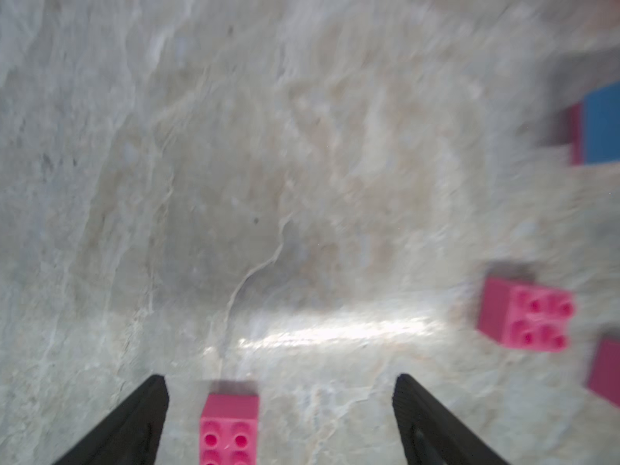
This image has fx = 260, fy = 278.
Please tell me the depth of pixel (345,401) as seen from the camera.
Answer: Around 16.3 centimetres.
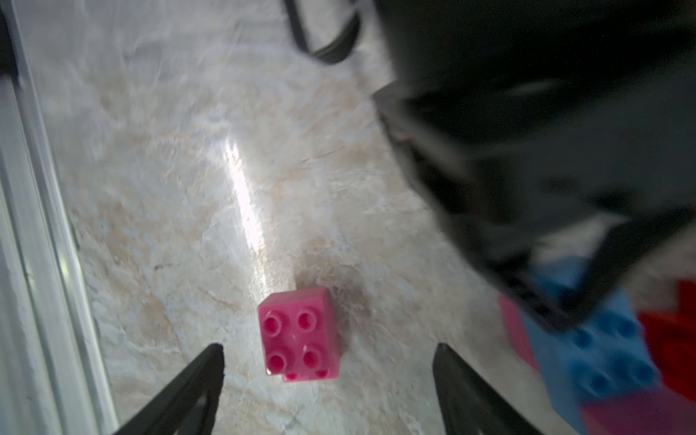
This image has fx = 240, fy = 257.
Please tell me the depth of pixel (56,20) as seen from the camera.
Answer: Around 17.3 centimetres.
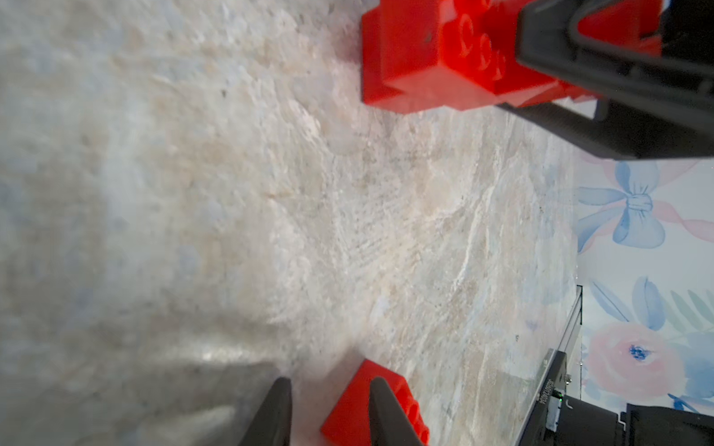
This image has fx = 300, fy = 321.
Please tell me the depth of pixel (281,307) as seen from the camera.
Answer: Around 9.6 centimetres.
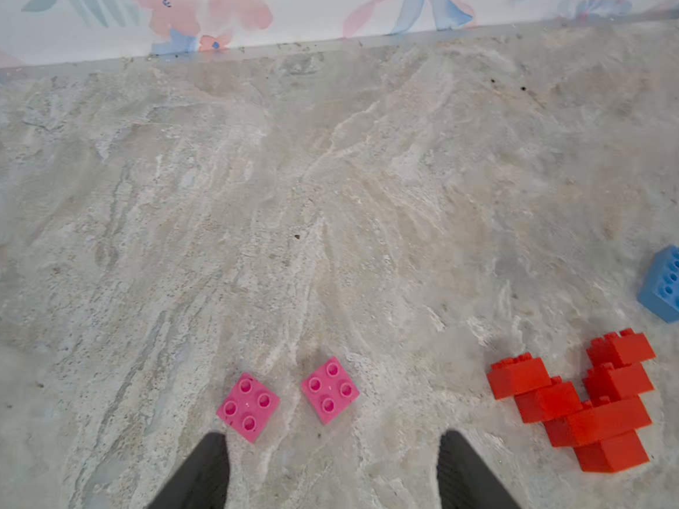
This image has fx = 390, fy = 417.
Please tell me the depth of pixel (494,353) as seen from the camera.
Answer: Around 33.4 centimetres.
